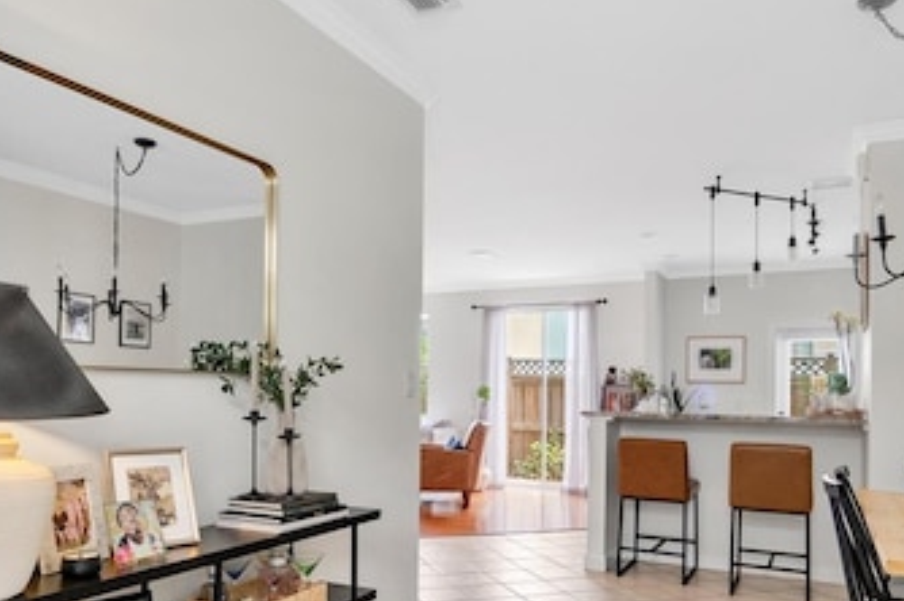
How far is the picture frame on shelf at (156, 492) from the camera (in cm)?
209.8
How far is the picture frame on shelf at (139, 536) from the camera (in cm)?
192.4
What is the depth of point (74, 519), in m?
1.81
